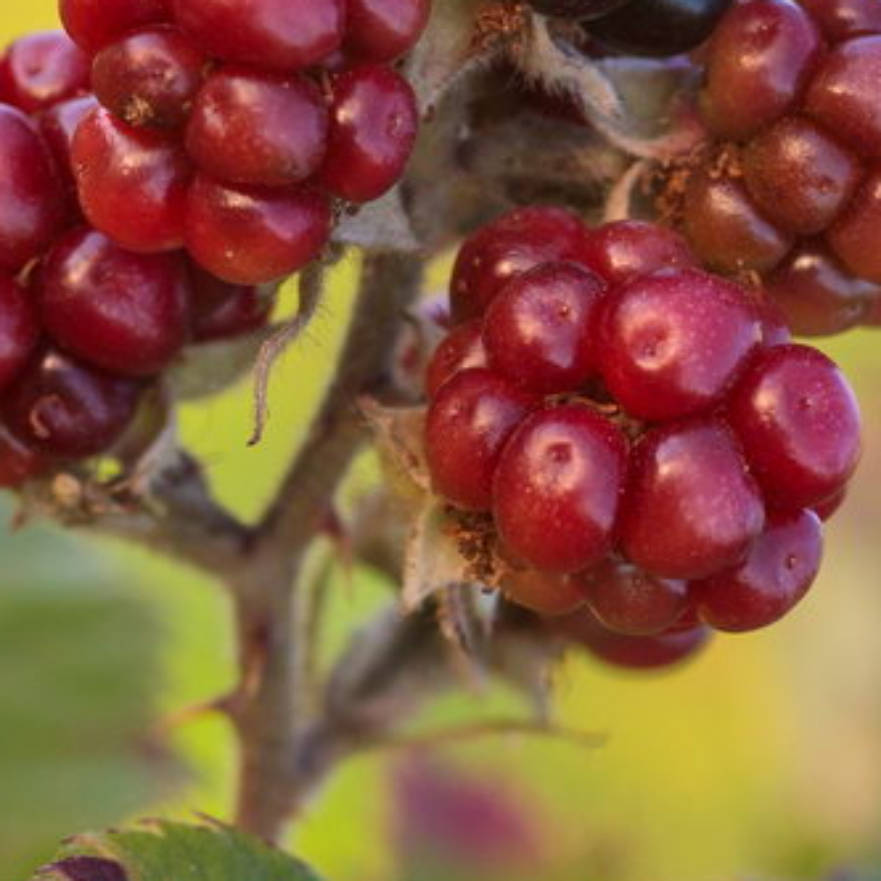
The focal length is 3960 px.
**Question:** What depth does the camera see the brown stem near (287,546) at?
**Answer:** approximately 148 mm

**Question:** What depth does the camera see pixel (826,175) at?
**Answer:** approximately 137 mm

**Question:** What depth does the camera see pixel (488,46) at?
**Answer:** approximately 139 mm

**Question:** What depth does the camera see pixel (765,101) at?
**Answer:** approximately 137 mm

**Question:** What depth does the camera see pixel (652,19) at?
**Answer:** approximately 137 mm

